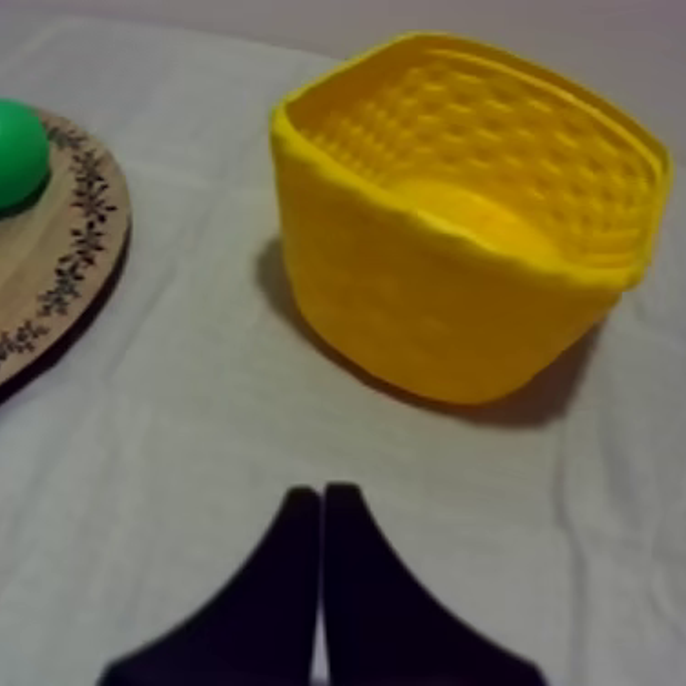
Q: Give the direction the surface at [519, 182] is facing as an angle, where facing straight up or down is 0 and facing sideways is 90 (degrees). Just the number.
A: 78
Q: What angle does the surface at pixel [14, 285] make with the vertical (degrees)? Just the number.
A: 79
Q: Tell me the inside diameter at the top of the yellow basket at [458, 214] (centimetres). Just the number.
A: 20.9
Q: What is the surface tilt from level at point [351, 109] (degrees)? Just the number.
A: 83
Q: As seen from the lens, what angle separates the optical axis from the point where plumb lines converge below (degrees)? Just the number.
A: 44
